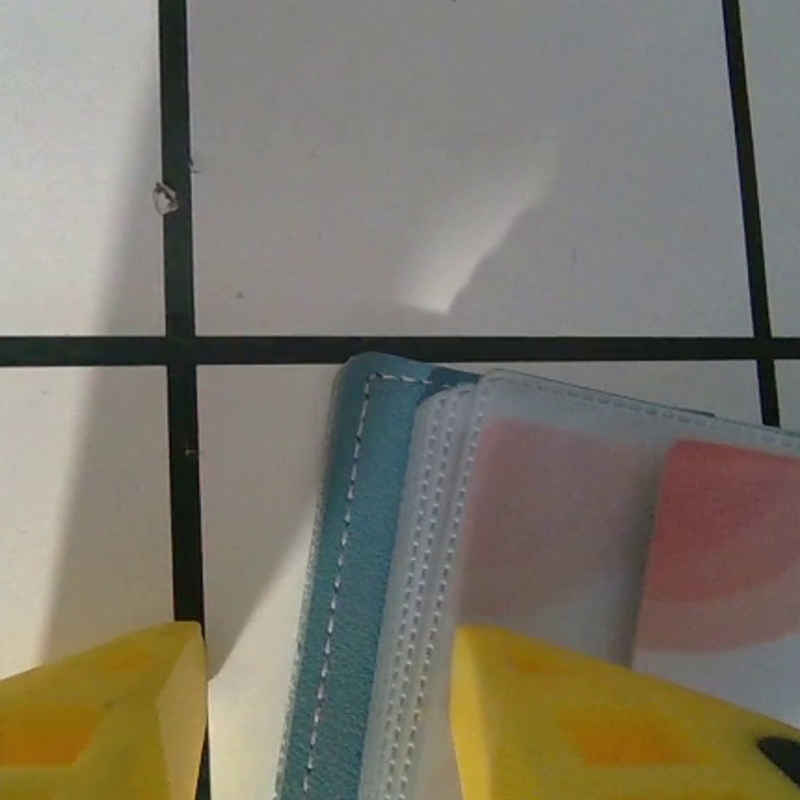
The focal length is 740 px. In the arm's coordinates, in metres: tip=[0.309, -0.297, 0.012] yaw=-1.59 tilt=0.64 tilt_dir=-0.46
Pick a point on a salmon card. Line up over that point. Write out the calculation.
Salmon card: at (784, 557)
Going straight down, the gripper lands at: (317, 654)
Error right in the image ≈ 0.075 m
Error up in the image ≈ 0.010 m
Image right, in the arm's axes = (cos(yaw), sin(yaw)) = (cos(-1.59), sin(-1.59)) = (-0.019, -1.000)
Image up, in the arm's axes = (-sin(yaw), cos(yaw)) = (1.000, -0.019)
Move = error right * image right + error up * image up = 0.075 * (-0.019, -1.000) + 0.010 * (1.000, -0.019) = (0.009, -0.075) m
New position = tip + move = (0.309, -0.297) + (0.009, -0.075) = (0.318, -0.372) m
Distance to move = sqrt(0.009^2 + (-0.075)^2) = 0.076 m
Lined up already (within 0.02 m)? 0.076 >= 0.02, so no
